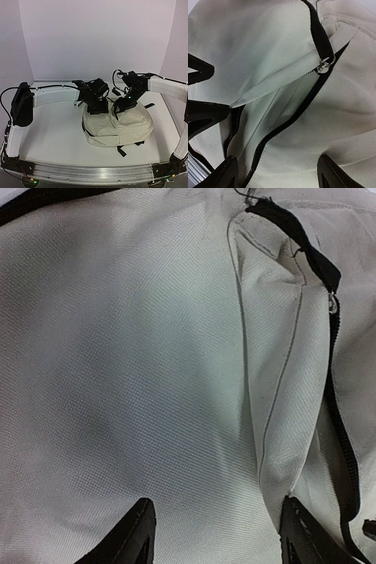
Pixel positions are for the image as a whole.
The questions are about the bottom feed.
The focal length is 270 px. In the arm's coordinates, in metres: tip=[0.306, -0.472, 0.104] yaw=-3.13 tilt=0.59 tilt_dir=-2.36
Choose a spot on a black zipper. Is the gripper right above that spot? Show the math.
Black zipper: at (340, 425)
Spot straight below the gripper: (205, 491)
Gap right in the image ≈ 0.066 m
Gap up in the image ≈ 0.024 m
Image right, in the arm's axes = (cos(yaw), sin(yaw)) = (cos(-3.13), sin(-3.13)) = (-1.000, -0.012)
Image up, in the arm's axes = (-sin(yaw), cos(yaw)) = (0.012, -1.000)
Move = gap right × image right + gap up × image up = 0.066 × (-1.000, -0.012) + 0.024 × (0.012, -1.000) = (-0.066, -0.025) m
Goal = tip + move = (0.306, -0.472) + (-0.066, -0.025) = (0.240, -0.497) m
Distance to move = √((-0.066)² + (-0.025)²) = 0.071 m
Lined up (within 0.02 m)? 0.071 ≥ 0.02, so no
